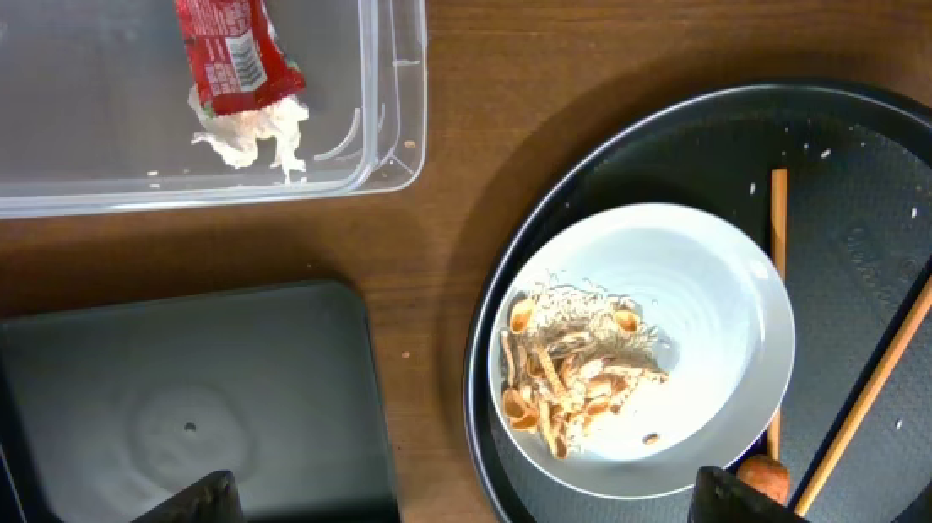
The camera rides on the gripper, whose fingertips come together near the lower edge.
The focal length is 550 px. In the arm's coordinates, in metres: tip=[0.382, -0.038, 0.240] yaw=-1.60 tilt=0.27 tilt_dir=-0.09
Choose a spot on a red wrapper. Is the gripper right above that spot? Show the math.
Red wrapper: pixel (245, 75)
Going straight down, the gripper lands at: (462, 286)
Offset right in the image ≈ -0.110 m
Offset up in the image ≈ 0.113 m
Image right, in the arm's axes = (cos(yaw), sin(yaw)) = (cos(-1.60), sin(-1.60)) = (-0.029, -1.000)
Image up, in the arm's axes = (-sin(yaw), cos(yaw)) = (1.000, -0.029)
Move = offset right · image right + offset up · image up = -0.110 · (-0.029, -1.000) + 0.113 · (1.000, -0.029) = (0.116, 0.107) m
Goal = tip + move = (0.382, -0.038) + (0.116, 0.107) = (0.498, 0.069) m
Length of the move = √(0.116² + 0.107²) = 0.158 m
Lined up (within 0.02 m)? 0.158 ≥ 0.02, so no
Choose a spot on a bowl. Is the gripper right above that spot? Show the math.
Bowl: pixel (662, 253)
Going straight down, the gripper lands at: (462, 286)
Offset right in the image ≈ 0.120 m
Offset up in the image ≈ 0.022 m
Image right, in the arm's axes = (cos(yaw), sin(yaw)) = (cos(-1.60), sin(-1.60)) = (-0.029, -1.000)
Image up, in the arm's axes = (-sin(yaw), cos(yaw)) = (1.000, -0.029)
Move = offset right · image right + offset up · image up = 0.120 · (-0.029, -1.000) + 0.022 · (1.000, -0.029) = (0.019, -0.121) m
Goal = tip + move = (0.382, -0.038) + (0.019, -0.121) = (0.401, -0.159) m
Length of the move = √(0.019² + (-0.121)²) = 0.122 m
Lined up (within 0.02 m)? 0.122 ≥ 0.02, so no
